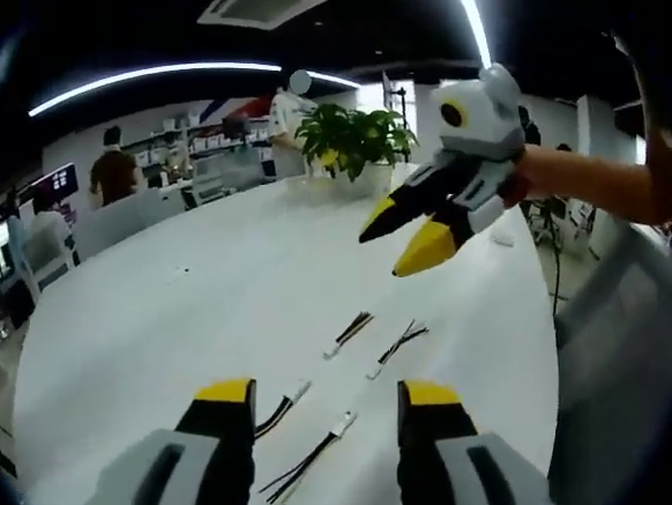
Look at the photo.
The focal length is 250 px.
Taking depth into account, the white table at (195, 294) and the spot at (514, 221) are 31.3 in apart.
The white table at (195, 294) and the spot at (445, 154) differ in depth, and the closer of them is the spot at (445, 154).
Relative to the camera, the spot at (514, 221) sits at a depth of 22.4 in.
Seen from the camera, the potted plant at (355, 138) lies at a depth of 25.8 in.
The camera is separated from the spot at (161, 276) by 15.8 in.
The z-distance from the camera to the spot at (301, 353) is 9.3 in.
